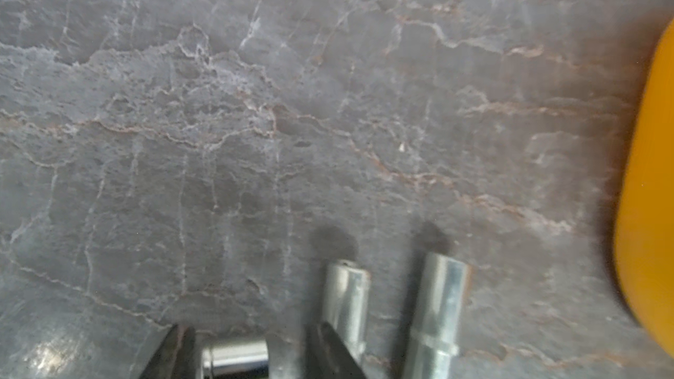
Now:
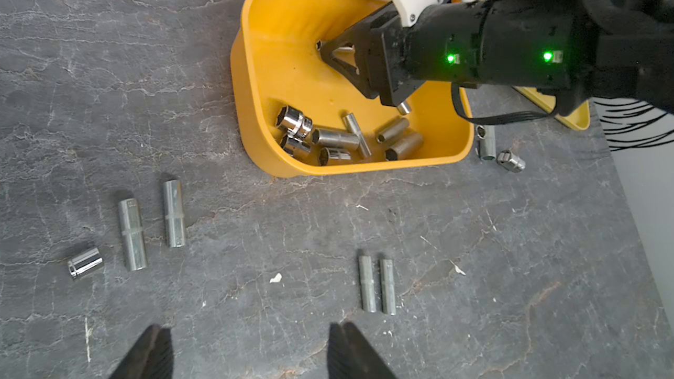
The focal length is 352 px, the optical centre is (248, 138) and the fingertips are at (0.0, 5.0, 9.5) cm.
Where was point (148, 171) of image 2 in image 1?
[400, 208]
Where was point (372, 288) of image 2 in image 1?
out of view
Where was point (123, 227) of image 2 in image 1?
[325, 313]
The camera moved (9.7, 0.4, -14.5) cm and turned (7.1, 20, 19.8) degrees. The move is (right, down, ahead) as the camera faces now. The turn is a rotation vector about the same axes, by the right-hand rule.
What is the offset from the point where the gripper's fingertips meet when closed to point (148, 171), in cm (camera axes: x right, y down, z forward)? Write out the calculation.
Same point in image 1: (400, 208)
Lens distortion: small
Without the rotation = (400, 208) rotated by (-7.1, -20, -19.8) degrees = (293, 213)
Disparity in x = 293 - 148 = 145 px
Pixels from centre = 293 - 248 = 45 px
Depth = (focal length × move right - pixels from centre × move ahead) / disparity = (352 × 9.7 - 45 × (-14.5)) / 145 = (3414.4 - (-652.5)) / 145 = 4066.9 / 145 = 28.0 cm
Right of the camera ≈ -7.9 cm
Down from the camera ≈ 2.4 cm
From the fingertips = (right, down, depth) - fingertips = (-7.9, 2.4, 28.0) - (0.0, 5.0, 9.5) = (-7.9, -2.6, 18.5) cm
Would closing now pinch that exact spot? no
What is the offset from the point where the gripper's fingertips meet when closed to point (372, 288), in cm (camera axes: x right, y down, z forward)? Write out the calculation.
Same point in image 1: out of view, so can't triangulate
Depth ≈ 32.3 cm
Right of the camera ≈ 11.3 cm
Down from the camera ≈ 12.8 cm
From the fingertips = (right, down, depth) - fingertips = (11.3, 12.8, 32.3) - (0.0, 5.0, 9.5) = (11.3, 7.8, 22.8) cm
Would closing now pinch that exact spot? no
